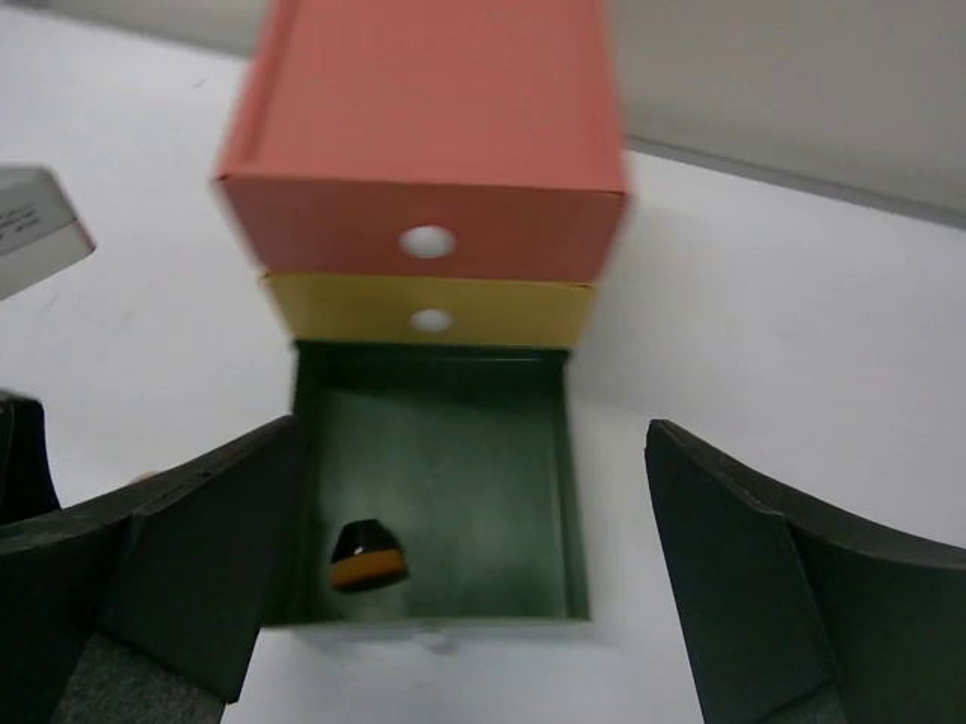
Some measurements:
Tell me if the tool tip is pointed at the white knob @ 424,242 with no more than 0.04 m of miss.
Nope
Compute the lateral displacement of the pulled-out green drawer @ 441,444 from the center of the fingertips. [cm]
3.5 cm left.
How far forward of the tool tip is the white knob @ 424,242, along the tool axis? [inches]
5.8 in or so.
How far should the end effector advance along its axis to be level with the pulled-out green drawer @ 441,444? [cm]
It's 14.8 cm.
